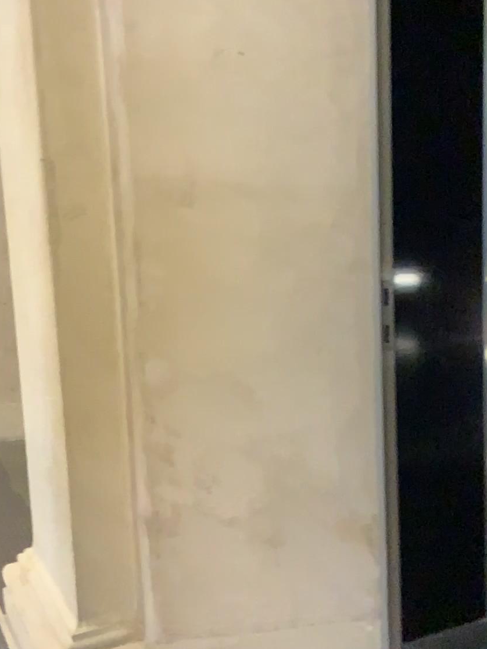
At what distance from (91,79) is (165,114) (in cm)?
20

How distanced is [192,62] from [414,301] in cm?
85

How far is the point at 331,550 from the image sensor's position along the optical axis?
252 centimetres

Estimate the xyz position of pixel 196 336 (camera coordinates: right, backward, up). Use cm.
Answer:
(-12, -235, -3)

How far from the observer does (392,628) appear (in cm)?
262

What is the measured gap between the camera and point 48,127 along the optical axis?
2.23 m

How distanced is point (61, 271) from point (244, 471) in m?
0.70

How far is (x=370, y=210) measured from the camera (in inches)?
92.1

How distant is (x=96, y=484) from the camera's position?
2.44 metres

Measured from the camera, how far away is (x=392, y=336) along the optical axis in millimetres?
2445

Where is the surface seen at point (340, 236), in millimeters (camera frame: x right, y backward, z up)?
(246, -2344, 224)

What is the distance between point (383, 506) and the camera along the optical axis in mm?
2511

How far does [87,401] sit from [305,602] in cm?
81

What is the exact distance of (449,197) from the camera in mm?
2435

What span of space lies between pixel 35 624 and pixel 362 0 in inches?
78.1

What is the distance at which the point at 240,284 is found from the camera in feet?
7.67

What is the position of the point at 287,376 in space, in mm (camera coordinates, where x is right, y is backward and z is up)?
(115, -2404, -133)
